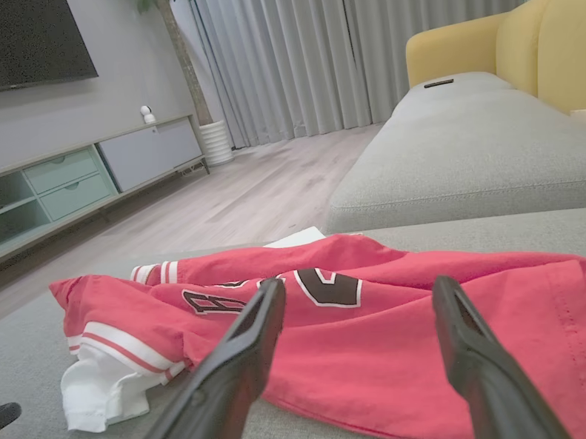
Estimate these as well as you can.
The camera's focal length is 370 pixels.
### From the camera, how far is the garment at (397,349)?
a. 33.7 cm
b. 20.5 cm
b.

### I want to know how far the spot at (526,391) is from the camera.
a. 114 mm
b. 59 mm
b.

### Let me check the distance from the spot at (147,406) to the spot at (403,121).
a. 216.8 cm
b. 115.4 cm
b.

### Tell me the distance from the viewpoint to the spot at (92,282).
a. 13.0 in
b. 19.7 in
a.

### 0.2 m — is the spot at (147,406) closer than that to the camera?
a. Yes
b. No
b.

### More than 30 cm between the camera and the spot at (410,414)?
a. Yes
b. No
b.

